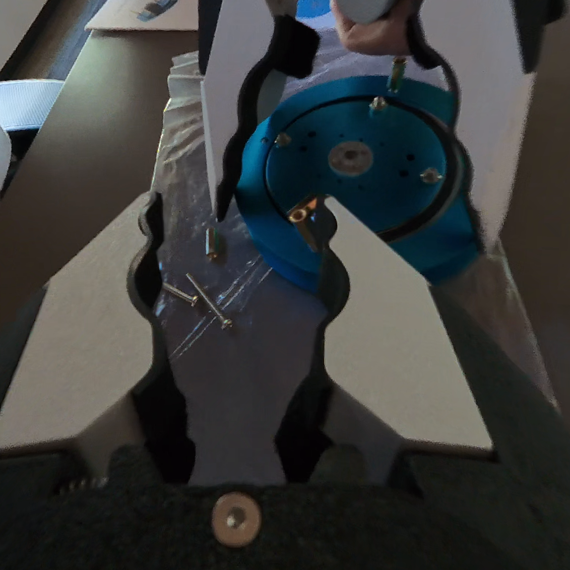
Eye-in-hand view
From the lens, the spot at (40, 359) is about 2.9 in away.
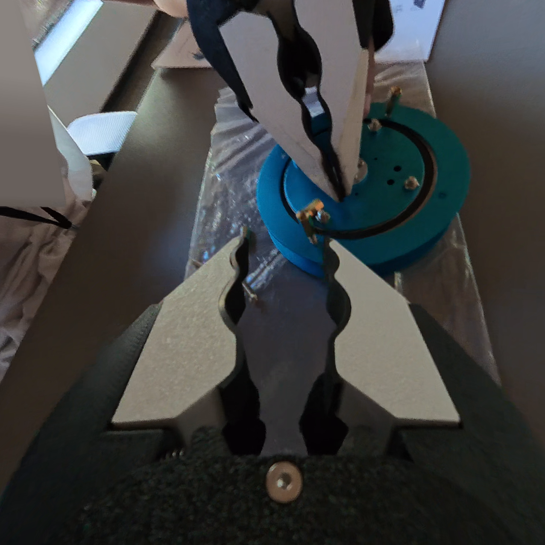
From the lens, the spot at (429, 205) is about 6.1 in away.
